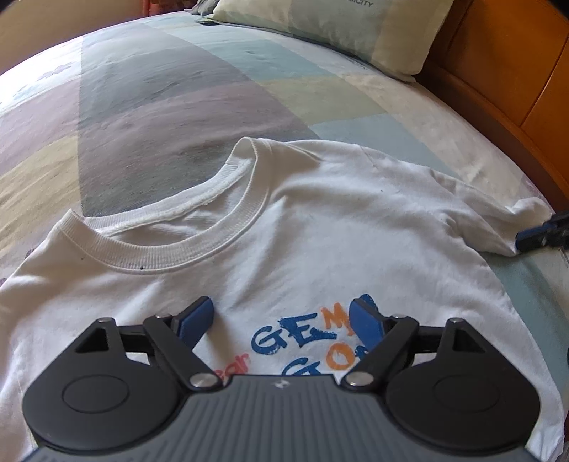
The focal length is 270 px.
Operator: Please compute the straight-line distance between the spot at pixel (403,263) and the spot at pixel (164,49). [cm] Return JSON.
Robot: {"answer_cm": 56}
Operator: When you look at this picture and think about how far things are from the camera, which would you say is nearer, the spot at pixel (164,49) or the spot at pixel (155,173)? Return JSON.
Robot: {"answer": "spot at pixel (155,173)"}
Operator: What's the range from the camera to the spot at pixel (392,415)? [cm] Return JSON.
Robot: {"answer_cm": 5}
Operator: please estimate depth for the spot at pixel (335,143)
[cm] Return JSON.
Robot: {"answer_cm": 26}
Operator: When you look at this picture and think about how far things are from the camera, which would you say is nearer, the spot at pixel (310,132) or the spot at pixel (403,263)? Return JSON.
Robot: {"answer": "spot at pixel (403,263)"}
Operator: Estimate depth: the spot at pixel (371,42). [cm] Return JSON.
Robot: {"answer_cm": 44}
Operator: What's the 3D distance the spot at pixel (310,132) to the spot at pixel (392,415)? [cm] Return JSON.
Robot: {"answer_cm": 27}
